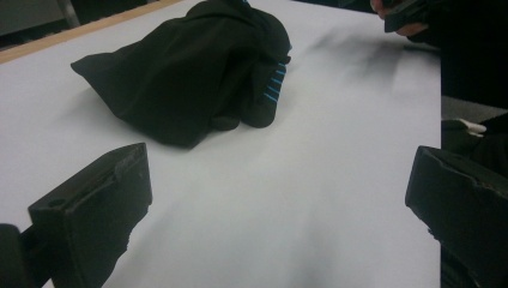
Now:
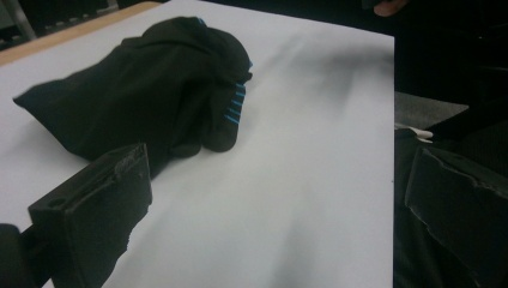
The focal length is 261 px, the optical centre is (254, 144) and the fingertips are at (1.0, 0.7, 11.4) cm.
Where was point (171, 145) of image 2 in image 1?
[213, 115]
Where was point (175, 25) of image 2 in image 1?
[221, 0]
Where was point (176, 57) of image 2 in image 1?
[222, 28]
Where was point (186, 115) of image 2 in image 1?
[228, 86]
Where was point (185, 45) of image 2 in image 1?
[230, 17]
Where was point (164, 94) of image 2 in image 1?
[209, 63]
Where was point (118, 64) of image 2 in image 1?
[165, 35]
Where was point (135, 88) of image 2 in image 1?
[182, 57]
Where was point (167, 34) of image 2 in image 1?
[212, 7]
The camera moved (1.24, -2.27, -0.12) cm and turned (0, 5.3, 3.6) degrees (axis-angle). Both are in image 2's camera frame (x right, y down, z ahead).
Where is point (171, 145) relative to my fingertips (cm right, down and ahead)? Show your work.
Same point in image 1: (213, 115)
Lens distortion: small
Corrected for the turn = (213, 115) rotated by (0, -5.3, -3.6) degrees = (186, 118)
Shift in y = 118 − 145 = -27 px
Pixels from centre = 118 − 144 = -26 px
Depth = (focal length × move down − pixels from centre × move ahead) / shift = (261 × (-2.27) − (-26) × (-0.12)) / (-27) = (-592.47 − 3.12) / (-27) = -595.59 / (-27) = 22.1 cm
Right of the camera = (x − centre x) × depth / focal length = (171 − 254) × 22.1 / 261 = -7.0 cm
Down from the camera = (y − centre y) × depth / focal length = (145 − 144) × 22.1 / 261 = 0.1 cm
Offset = (right, down, depth) − fingertips = (-7.0, 0.1, 22.1) − (1.0, 0.7, 11.4) = (-8.0, -0.6, 10.7) cm
Would closing now pinch that exact spot? no
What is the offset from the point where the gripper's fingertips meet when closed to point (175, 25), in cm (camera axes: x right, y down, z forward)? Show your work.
Same point in image 1: (221, 0)
Lens distortion: small
Corrected for the turn = (221, 0) rotated by (0, -5.3, -3.6) degrees = (187, 1)
Shift in y = 1 − 25 = -24 px
Pixels from centre = 1 − 144 = -143 px
Depth = (focal length × move down − pixels from centre × move ahead) / shift = (261 × (-2.27) − (-143) × (-0.12)) / (-24) = (-592.47 − 17.16) / (-24) = -609.63 / (-24) = 25.4 cm
Right of the camera = (x − centre x) × depth / focal length = (175 − 254) × 25.4 / 261 = -7.7 cm
Down from the camera = (y − centre y) × depth / focal length = (25 − 144) × 25.4 / 261 = -11.6 cm
Offset = (right, down, depth) − fingertips = (-7.7, -11.6, 25.4) − (1.0, 0.7, 11.4) = (-8.7, -12.3, 14.0) cm
Would closing now pinch that exact spot? no
